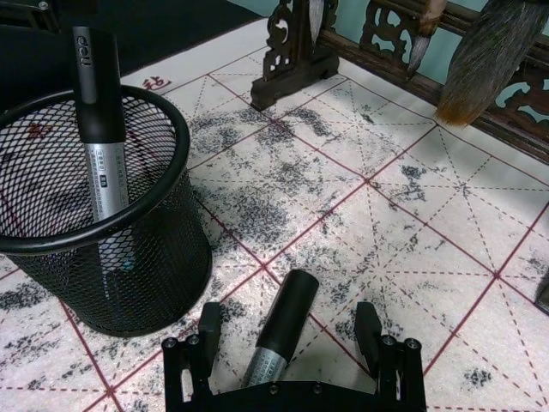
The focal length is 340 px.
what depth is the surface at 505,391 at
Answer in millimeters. about 163 mm
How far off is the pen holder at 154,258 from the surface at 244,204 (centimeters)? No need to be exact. about 10 cm
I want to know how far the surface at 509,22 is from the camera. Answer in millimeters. about 148 mm
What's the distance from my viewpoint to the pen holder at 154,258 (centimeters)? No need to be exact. about 14 cm
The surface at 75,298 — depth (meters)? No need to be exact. about 0.14 m
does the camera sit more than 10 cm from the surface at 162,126 yes
